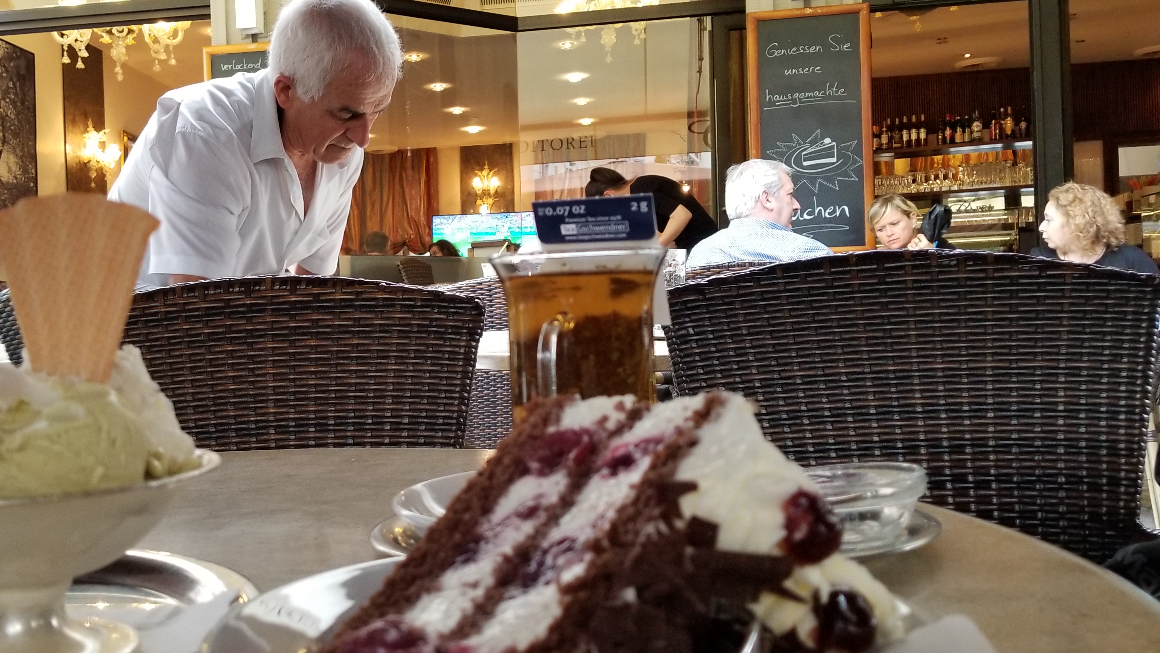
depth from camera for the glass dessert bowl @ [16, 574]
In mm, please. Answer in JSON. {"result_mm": 425}
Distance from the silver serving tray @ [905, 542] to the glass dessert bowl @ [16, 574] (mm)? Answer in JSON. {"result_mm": 319}
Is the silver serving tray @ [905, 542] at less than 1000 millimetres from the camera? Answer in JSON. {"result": true}
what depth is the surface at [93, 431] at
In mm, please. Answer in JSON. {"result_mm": 436}
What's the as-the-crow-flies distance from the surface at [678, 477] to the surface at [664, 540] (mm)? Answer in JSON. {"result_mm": 23}
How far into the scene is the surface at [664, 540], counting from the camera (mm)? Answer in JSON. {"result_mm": 383}
